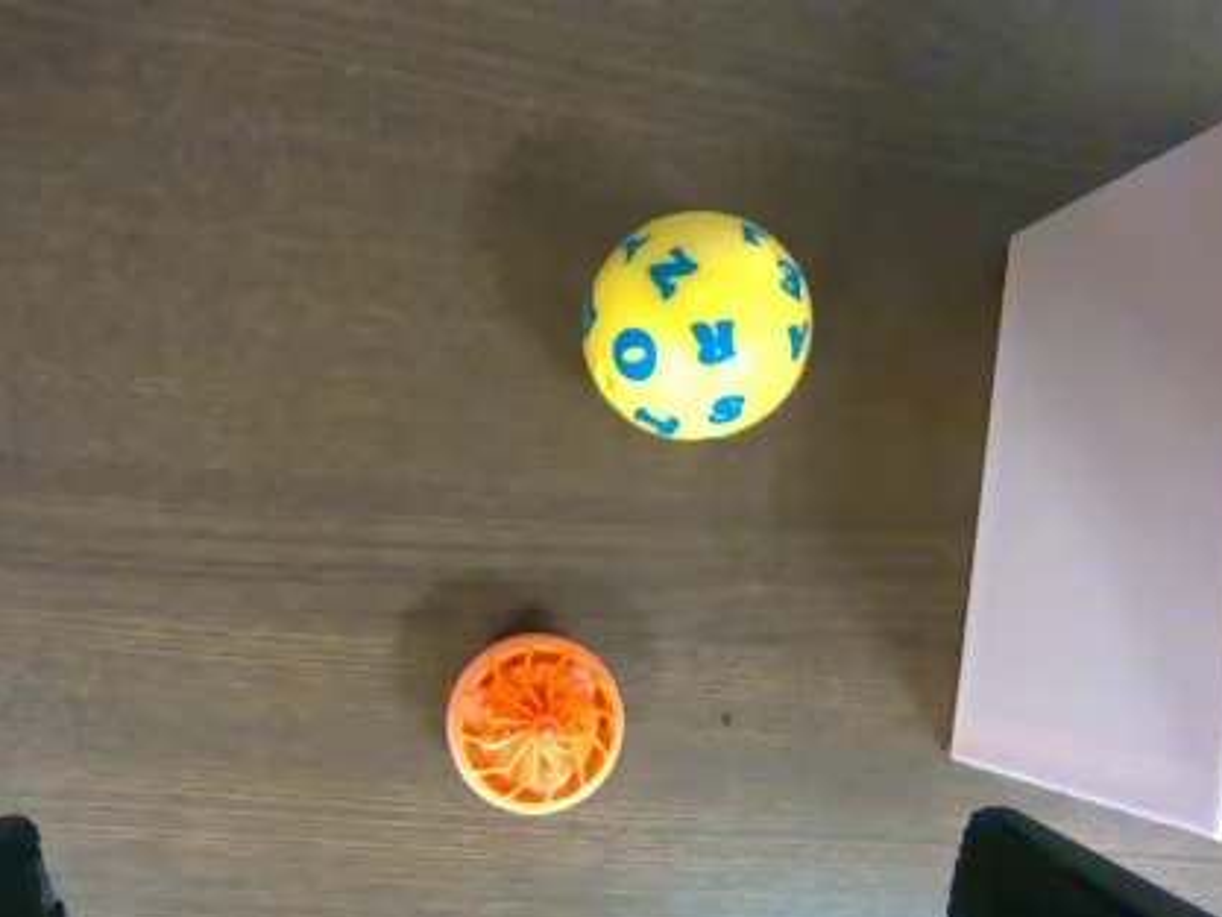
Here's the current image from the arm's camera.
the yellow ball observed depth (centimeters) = 25.3
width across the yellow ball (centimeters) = 6.1
